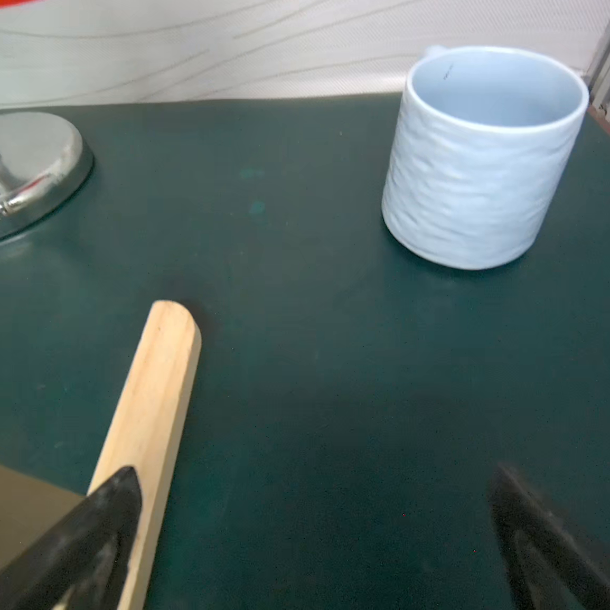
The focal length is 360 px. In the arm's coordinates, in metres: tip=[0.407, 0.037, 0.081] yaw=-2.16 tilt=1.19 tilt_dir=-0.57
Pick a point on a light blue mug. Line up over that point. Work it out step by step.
Light blue mug: at (494, 104)
Spot straight below the gripper: (320, 539)
Gap right in the image ≈ 0.117 m
Gap up in the image ≈ 0.212 m
Image right, in the arm's axes = (cos(yaw), sin(yaw)) = (cos(-2.16), sin(-2.16)) = (-0.556, -0.831)
Image up, in the arm's axes = (-sin(yaw), cos(yaw)) = (0.831, -0.556)
Move = gap right · image right + gap up · image up = 0.117 · (-0.556, -0.831) + 0.212 · (0.831, -0.556) = (0.111, -0.215) m
Goal = tip + move = (0.407, 0.037) + (0.111, -0.215) = (0.518, -0.178) m
Distance to move = √(0.111² + (-0.215)²) = 0.242 m
Lined up already (within 0.02 m)? 0.242 ≥ 0.02, so no
